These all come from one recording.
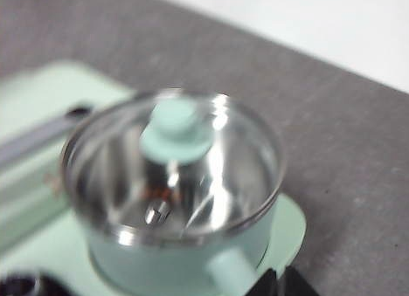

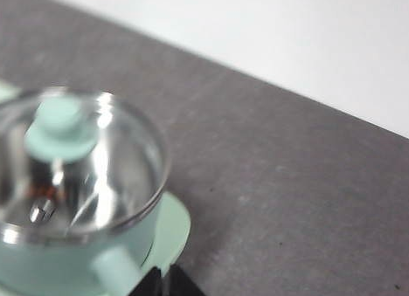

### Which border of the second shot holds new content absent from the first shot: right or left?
right

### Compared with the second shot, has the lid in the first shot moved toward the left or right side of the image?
right

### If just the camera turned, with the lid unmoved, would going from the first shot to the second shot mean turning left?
no

